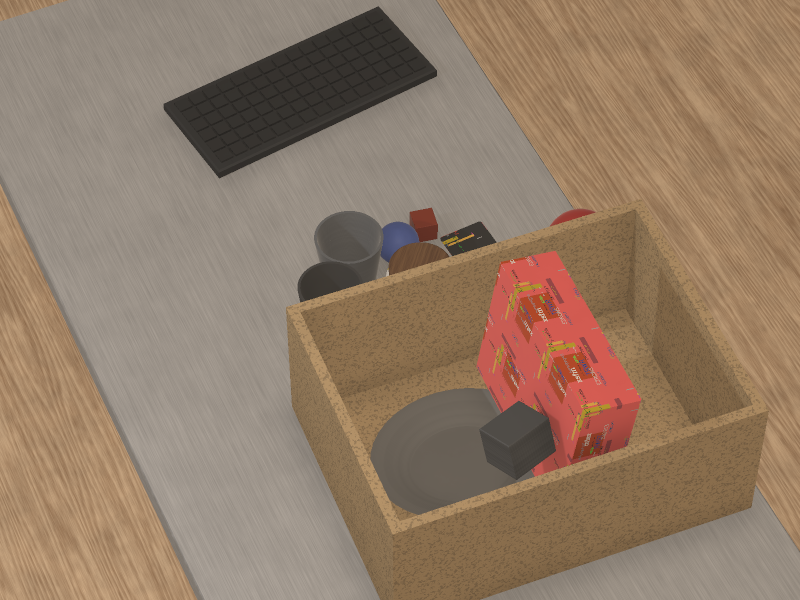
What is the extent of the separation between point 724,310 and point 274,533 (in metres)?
1.368

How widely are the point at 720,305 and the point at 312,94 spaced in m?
1.050

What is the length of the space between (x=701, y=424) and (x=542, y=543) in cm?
20.0

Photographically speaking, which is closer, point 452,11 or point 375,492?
point 375,492

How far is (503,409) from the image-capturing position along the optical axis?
2654 mm

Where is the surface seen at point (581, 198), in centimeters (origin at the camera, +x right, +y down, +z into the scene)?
(28.3, -15.8, 398.1)

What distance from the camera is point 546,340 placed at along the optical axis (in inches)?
99.22

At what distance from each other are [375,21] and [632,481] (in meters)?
0.804

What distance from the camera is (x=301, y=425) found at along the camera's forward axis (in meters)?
2.722

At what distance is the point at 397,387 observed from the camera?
2754 mm

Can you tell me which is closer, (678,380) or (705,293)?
(678,380)

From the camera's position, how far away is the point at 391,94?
119.03 inches

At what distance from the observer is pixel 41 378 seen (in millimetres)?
3763

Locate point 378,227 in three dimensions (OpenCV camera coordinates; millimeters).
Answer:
(-23, -79, 2786)

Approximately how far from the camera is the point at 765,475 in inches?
143.61

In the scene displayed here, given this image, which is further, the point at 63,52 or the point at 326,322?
the point at 63,52

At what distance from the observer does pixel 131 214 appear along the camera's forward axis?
2.916 metres
